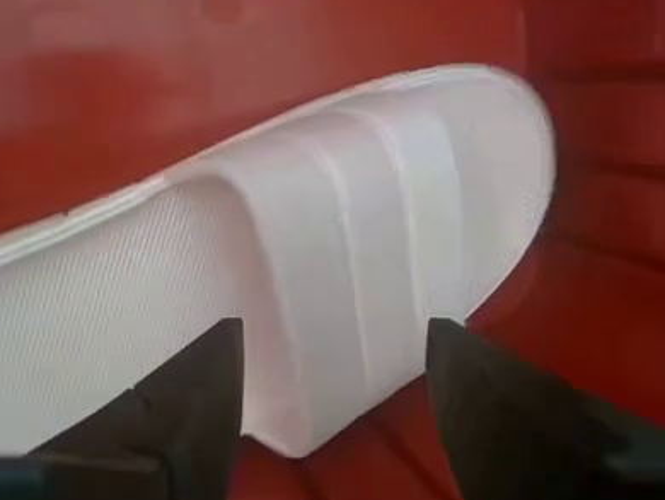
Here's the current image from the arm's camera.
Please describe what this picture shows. A pale slide sandal with a wide ridged strap rests on a glossy red surface, with two dark gripper fingers visible at the bottom of the view.
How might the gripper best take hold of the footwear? Grip it by the strap.
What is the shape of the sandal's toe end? Rounded
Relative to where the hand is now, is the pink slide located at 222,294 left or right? left
